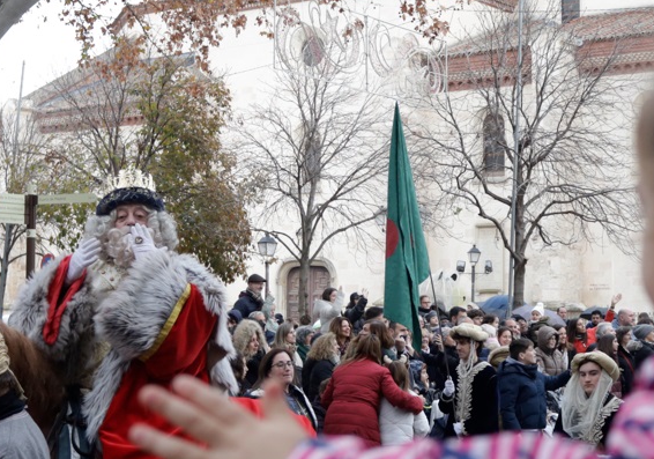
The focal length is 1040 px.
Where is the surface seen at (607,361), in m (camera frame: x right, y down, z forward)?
(2.50, 1.17, 9.27)

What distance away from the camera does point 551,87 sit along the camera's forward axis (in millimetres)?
32461

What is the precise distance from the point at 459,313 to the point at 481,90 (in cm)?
1585

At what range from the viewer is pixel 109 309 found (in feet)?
15.7

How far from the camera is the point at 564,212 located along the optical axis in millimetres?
30987

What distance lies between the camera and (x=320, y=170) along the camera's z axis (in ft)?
114

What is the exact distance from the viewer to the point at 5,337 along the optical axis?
4781 mm

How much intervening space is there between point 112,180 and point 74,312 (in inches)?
47.3

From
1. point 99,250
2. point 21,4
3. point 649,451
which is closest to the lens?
point 649,451

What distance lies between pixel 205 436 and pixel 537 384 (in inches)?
377

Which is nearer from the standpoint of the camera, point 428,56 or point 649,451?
point 649,451

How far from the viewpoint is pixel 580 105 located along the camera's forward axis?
3135 cm

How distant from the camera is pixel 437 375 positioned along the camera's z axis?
46.8 ft

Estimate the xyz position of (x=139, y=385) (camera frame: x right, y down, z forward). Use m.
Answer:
(-0.90, 0.74, 4.99)

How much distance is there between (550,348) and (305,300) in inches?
654

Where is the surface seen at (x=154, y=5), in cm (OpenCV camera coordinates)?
(-282, -365, 1699)

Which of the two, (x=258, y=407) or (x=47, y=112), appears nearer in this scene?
(x=258, y=407)

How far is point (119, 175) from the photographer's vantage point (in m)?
6.32

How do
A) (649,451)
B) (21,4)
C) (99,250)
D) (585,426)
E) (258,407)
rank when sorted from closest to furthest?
(649,451), (258,407), (99,250), (585,426), (21,4)

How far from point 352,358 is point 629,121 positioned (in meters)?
24.9

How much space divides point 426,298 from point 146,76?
38.9ft

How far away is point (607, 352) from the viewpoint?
12312 millimetres

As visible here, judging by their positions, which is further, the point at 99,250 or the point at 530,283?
the point at 530,283
